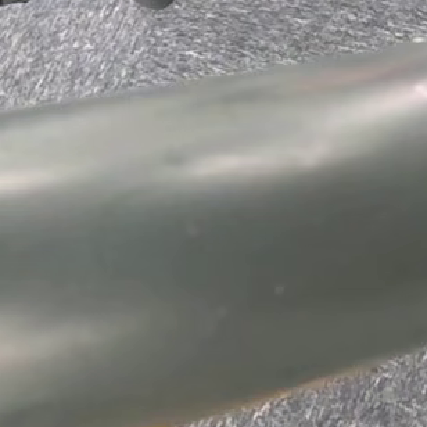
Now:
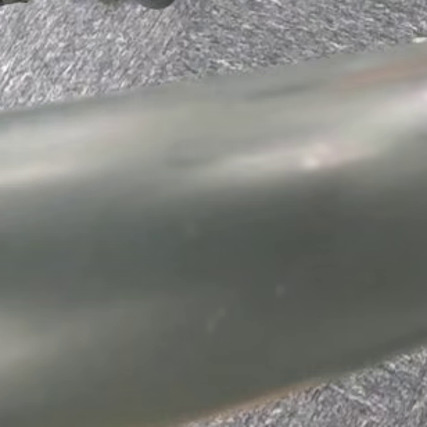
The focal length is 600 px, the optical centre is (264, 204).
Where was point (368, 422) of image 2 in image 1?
[381, 379]
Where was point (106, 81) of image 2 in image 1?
[78, 88]
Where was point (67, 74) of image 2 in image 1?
[39, 87]
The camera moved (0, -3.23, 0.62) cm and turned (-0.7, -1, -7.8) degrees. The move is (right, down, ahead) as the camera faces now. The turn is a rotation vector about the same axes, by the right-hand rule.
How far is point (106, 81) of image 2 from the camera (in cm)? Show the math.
Match in image 1: (78, 88)
Lens distortion: small
Without the rotation = (78, 88) rotated by (0.7, 1, 7.8) degrees = (107, 58)
Shift in y = 58 − 81 = -23 px
Pixels from centre = 58 − 204 = -146 px
Depth = (focal length × move down − pixels from centre × move ahead) / shift = (600 × (-3.23) − (-146) × 0.62) / (-23) = (-1938 − (-90.52)) / (-23) = -1847.48 / (-23) = 80.3 cm
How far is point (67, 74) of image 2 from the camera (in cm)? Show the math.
Match in image 1: (39, 87)
Lens distortion: small
Without the rotation = (39, 87) rotated by (0.7, 1, 7.8) degrees = (69, 51)
Shift in y = 51 − 74 = -23 px
Pixels from centre = 51 − 204 = -153 px
Depth = (focal length × move down − pixels from centre × move ahead) / shift = (600 × (-3.23) − (-153) × 0.62) / (-23) = (-1938 − (-94.86)) / (-23) = -1843.14 / (-23) = 80.1 cm
